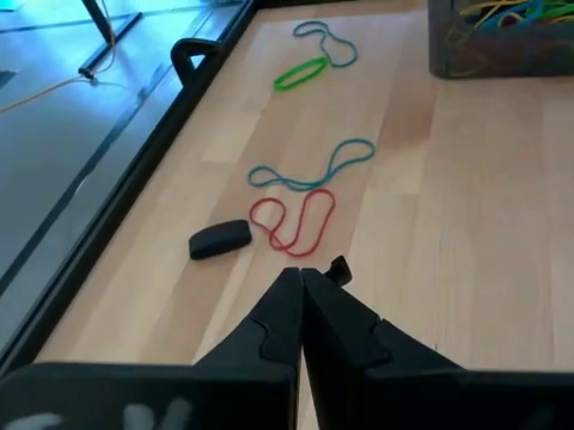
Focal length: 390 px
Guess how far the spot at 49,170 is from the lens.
199.1 cm

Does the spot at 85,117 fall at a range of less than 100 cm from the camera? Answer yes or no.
no

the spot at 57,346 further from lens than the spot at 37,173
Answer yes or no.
no

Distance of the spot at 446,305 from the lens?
28.5 cm

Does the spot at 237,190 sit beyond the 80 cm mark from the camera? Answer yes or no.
no

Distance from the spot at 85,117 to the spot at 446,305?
246.1 cm

